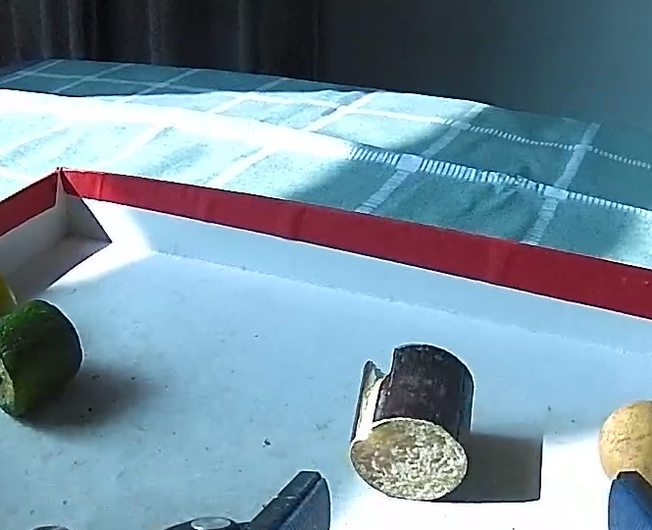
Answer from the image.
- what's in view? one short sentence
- A shallow white tray with a red rim on a checked tablecloth, holding a dark cylindrical piece with a pale cut end, a green item, a bit of something yellow and a round tan item, with gripper fingers at the bottom edge.
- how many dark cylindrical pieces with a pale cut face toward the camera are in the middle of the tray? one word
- One
- What distance separates the tan fruit located at (643, 438) from the tray located at (377, 231)? In cm, please. No need to be exact. Answer in JSON.
- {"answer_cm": 14}
- Could you estimate how far the point at (426, 324) is from the camera? In cm, please. No need to be exact. Answer in JSON.
- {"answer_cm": 29}
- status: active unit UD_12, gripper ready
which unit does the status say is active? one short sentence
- The active unit is UD_12.
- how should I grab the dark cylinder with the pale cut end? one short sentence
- Close the fingers gently across its round sides, keeping clear of the split piece on its left.
